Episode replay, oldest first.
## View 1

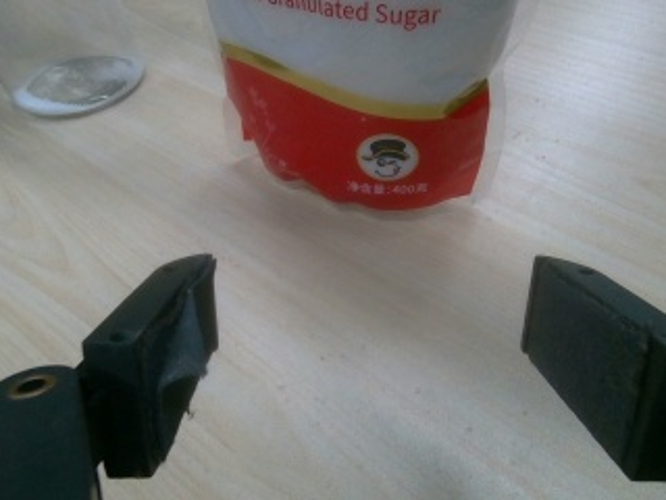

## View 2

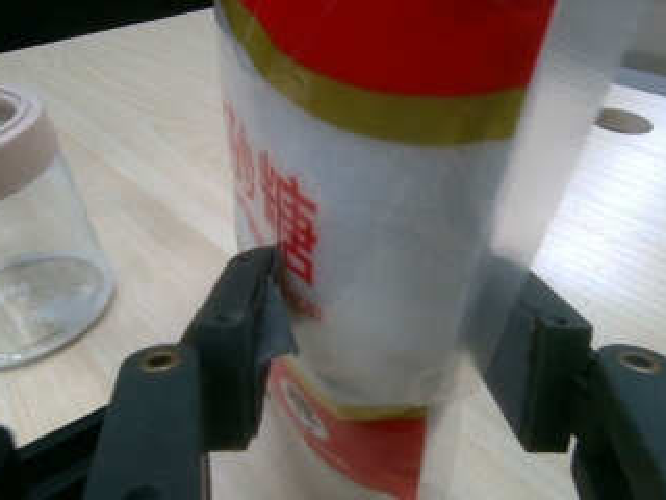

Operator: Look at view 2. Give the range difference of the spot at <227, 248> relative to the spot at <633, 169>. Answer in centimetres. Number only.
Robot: -6.1
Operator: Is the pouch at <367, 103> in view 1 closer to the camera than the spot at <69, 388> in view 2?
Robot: Yes
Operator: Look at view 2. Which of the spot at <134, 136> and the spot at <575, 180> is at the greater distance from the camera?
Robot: spot at <134, 136>
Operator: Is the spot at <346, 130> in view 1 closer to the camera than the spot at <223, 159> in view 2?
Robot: Yes
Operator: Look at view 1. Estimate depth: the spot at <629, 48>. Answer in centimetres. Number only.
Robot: 28.4
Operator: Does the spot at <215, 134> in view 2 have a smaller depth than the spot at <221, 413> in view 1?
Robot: No
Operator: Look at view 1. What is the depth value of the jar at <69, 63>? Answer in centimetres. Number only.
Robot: 24.7
